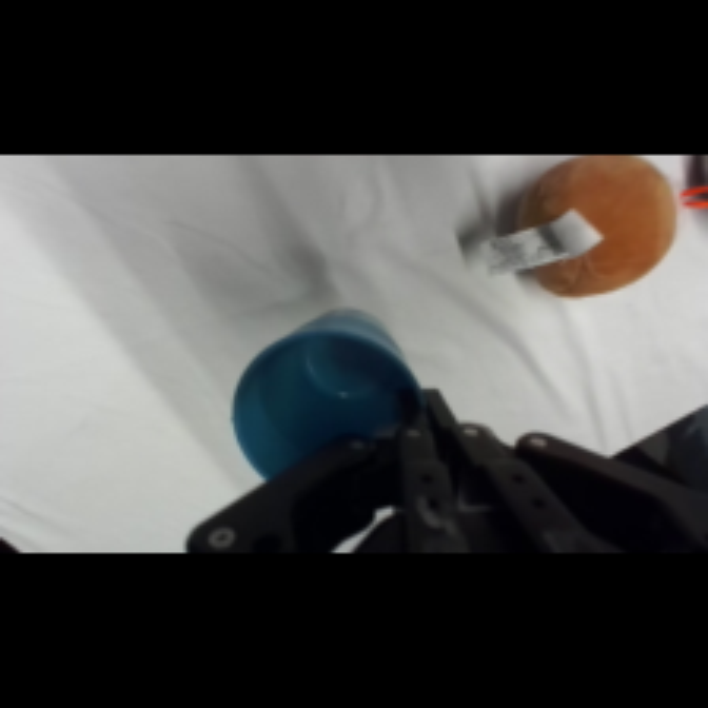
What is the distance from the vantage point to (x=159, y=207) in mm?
268

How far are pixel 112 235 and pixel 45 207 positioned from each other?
0.042 meters

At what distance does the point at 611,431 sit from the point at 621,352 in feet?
0.308

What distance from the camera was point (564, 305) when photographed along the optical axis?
1.130 ft

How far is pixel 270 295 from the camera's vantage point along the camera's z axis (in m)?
0.302

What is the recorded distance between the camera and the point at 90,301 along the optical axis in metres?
0.285

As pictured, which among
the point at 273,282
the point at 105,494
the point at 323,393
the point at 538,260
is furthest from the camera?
the point at 105,494

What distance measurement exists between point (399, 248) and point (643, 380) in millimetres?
295

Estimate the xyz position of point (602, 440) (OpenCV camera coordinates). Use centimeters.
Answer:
(26.8, 8.9, 41.4)

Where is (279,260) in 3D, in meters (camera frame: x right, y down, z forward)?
(-0.058, -0.076, 0.294)

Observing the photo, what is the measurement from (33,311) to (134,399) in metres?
0.095

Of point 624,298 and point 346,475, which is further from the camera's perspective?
point 624,298

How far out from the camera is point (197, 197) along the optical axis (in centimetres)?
27.0

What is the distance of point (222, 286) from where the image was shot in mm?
295

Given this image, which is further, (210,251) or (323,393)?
(210,251)

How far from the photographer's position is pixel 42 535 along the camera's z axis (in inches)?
13.98

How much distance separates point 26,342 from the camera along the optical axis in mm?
289

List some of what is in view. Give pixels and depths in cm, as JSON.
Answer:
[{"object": "cup", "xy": [323, 402], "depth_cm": 20.5}]
